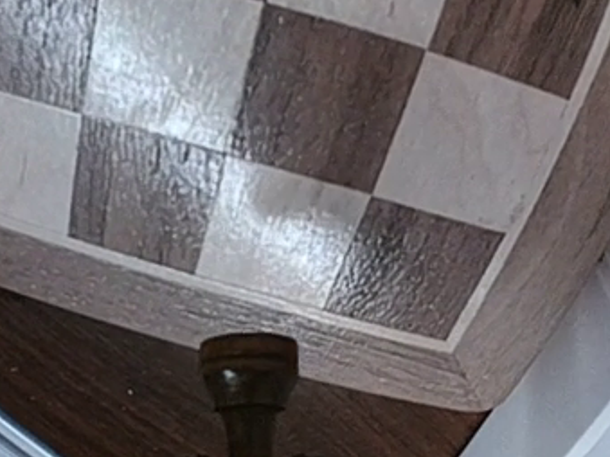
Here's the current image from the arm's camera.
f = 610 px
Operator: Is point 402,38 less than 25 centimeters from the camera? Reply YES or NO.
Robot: YES
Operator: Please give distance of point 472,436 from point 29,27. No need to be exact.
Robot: Roughly 18 centimeters in a straight line.
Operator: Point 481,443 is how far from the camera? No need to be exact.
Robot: Somewhere near 18 centimeters.
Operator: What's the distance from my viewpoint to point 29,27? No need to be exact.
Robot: About 10 centimeters.
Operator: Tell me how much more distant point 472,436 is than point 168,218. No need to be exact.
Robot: It's 7 centimeters farther away.
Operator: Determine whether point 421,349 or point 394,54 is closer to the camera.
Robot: Should be point 394,54.
